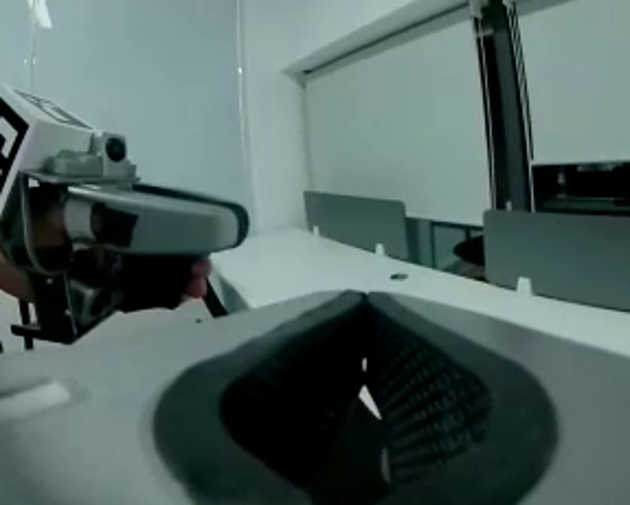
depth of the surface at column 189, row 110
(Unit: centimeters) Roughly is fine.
~176 cm
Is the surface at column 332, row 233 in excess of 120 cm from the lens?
yes
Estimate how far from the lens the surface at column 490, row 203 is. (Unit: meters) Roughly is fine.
~1.13 m
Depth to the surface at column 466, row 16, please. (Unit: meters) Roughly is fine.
~0.93 m
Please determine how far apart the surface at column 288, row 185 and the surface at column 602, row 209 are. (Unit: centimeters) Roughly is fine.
~173 cm
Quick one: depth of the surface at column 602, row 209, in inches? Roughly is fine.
~34 in
